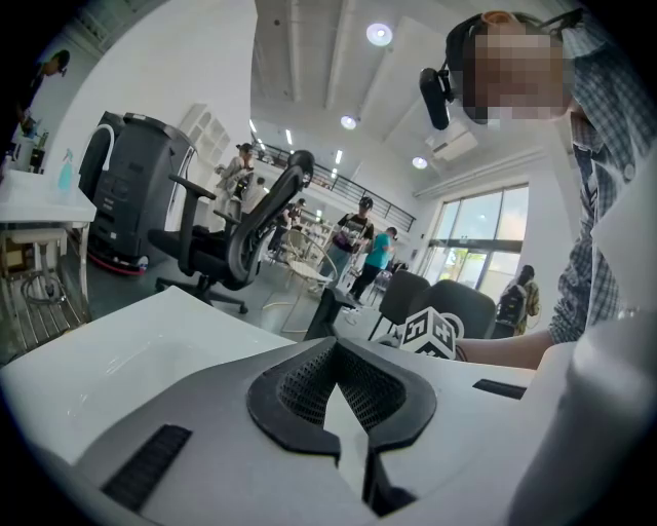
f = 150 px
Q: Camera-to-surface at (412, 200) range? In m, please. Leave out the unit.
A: 5.84
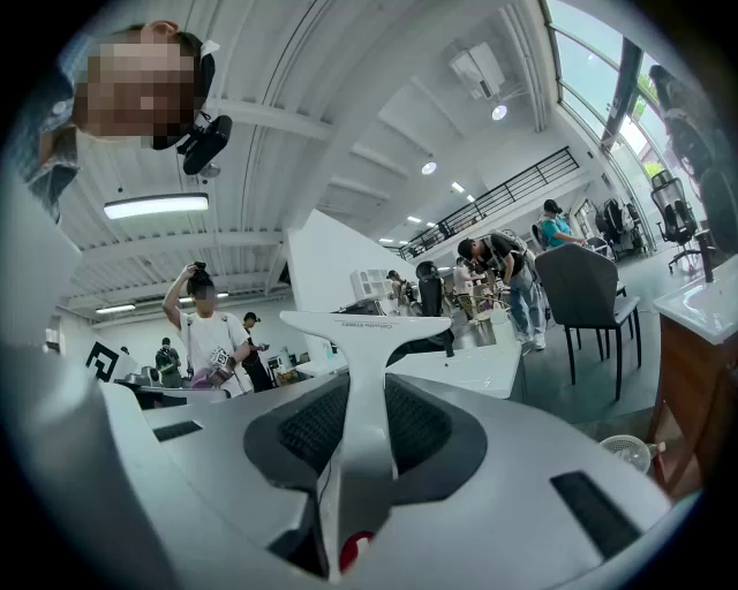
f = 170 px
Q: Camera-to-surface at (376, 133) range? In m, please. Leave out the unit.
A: 4.21
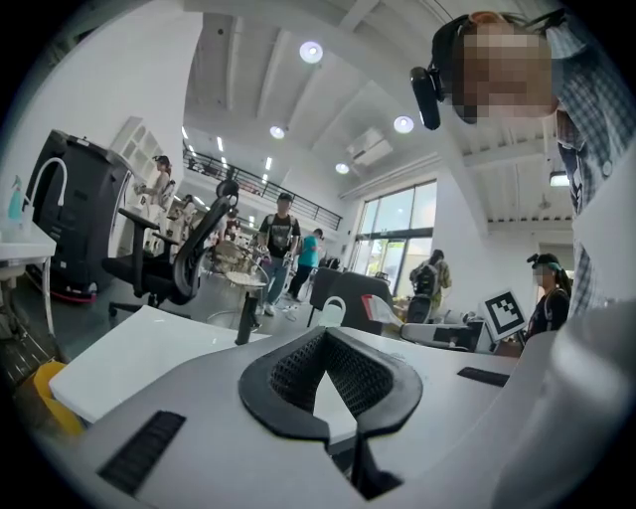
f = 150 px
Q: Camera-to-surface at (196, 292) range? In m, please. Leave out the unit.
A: 0.77
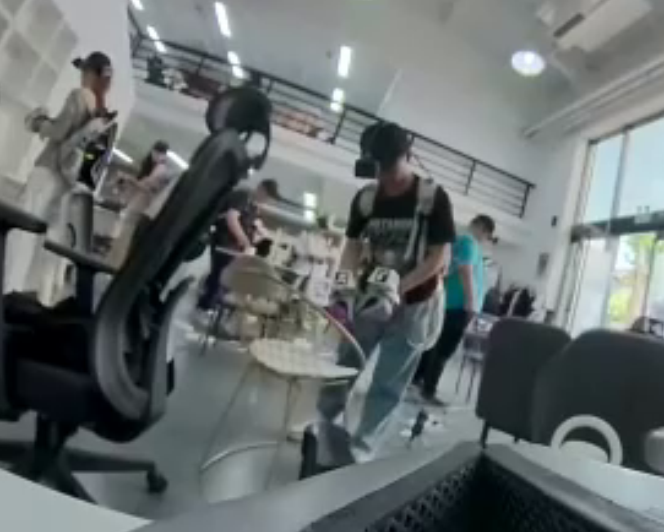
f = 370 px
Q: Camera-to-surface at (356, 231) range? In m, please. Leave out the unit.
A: 1.61
